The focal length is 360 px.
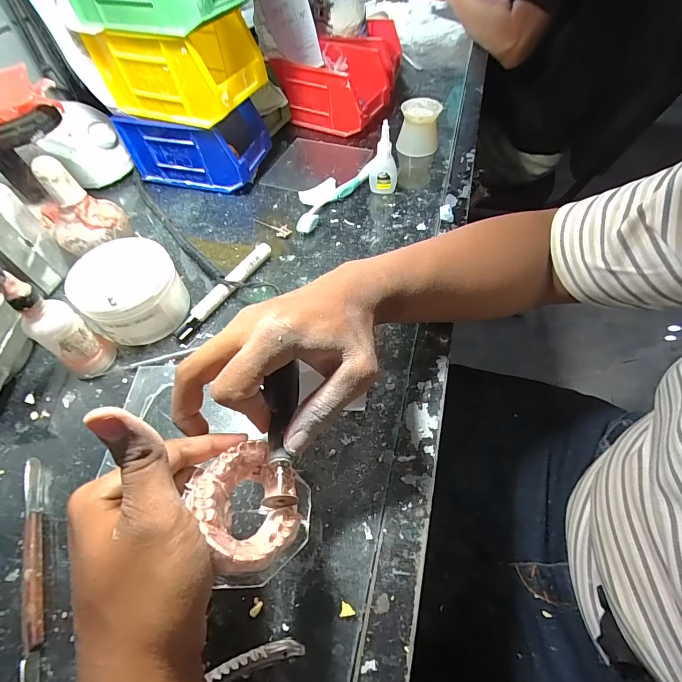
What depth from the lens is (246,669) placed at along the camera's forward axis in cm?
21.8

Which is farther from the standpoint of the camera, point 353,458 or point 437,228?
point 437,228

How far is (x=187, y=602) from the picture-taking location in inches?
6.33

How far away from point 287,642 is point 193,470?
122 millimetres

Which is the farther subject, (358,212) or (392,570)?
(358,212)

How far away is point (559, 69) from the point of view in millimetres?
775

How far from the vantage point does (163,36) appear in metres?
0.358

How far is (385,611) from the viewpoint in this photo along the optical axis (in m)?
0.240

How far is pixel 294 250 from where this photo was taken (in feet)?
1.425

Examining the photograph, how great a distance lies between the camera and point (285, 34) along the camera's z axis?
1.838 ft

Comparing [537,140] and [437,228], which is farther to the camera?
[537,140]

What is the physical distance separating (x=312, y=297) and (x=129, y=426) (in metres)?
0.131

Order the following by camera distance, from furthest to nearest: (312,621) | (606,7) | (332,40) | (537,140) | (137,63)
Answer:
(537,140)
(606,7)
(332,40)
(137,63)
(312,621)

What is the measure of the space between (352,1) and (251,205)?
1.267 ft

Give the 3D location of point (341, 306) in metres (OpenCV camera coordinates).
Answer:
(0.000, -0.024, 0.250)

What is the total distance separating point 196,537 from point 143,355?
0.788 feet

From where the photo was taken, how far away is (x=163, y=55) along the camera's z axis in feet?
1.242

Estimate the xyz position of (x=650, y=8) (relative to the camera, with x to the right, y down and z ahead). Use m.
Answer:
(0.638, -0.684, 0.750)

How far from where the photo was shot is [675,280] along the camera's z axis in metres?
0.283

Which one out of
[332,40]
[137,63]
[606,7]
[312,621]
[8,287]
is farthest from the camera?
[606,7]

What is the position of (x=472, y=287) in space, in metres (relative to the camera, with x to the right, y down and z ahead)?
(0.112, -0.045, 0.312)

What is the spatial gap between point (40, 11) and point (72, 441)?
432 mm

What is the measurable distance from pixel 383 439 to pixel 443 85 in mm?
683
